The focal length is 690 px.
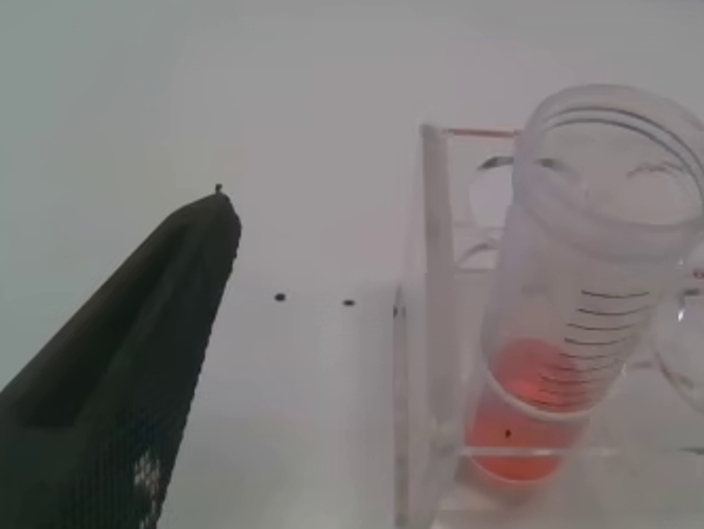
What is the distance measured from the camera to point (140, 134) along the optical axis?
249 mm

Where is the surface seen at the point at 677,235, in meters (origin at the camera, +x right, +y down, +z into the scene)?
(0.052, -0.005, 0.105)

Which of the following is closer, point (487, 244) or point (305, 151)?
point (487, 244)

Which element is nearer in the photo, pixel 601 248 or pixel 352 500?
pixel 601 248

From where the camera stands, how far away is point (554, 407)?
0.143 metres

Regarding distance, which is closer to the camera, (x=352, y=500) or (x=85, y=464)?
(x=85, y=464)

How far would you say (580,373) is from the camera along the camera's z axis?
134 mm

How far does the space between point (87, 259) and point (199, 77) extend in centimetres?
8.6

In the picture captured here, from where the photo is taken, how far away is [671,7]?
30.4cm

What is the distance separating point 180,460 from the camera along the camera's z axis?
185 mm

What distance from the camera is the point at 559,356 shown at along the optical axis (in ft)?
0.431

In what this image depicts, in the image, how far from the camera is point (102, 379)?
0.087m

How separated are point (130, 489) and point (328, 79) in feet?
0.680

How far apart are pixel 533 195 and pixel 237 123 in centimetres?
16.2

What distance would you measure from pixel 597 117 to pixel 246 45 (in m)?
0.191

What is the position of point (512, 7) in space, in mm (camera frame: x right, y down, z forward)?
(72, -115, 299)

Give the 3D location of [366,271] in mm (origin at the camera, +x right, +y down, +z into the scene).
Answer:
(5, 2, 218)

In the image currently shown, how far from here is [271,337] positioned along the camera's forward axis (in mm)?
206

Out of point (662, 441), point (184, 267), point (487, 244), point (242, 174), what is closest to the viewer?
point (184, 267)

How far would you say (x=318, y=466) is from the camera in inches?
7.26

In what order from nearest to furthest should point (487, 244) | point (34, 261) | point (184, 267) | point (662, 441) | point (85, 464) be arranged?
point (85, 464)
point (184, 267)
point (487, 244)
point (662, 441)
point (34, 261)

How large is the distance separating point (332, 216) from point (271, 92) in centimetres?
6.3
